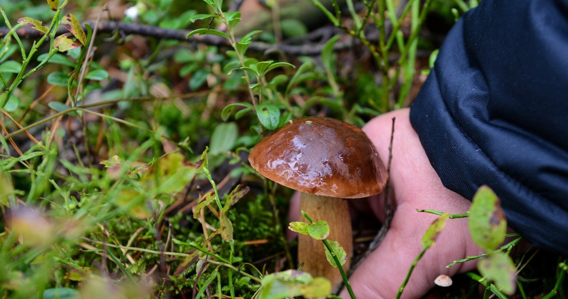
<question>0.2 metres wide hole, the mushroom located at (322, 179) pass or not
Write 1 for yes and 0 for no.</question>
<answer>1</answer>
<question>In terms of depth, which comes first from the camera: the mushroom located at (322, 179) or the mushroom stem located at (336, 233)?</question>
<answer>mushroom</answer>
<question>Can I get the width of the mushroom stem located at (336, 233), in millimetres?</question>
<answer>31</answer>
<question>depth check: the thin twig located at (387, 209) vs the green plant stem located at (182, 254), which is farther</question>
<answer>thin twig</answer>
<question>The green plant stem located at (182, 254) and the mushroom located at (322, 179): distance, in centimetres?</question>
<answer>7.8</answer>
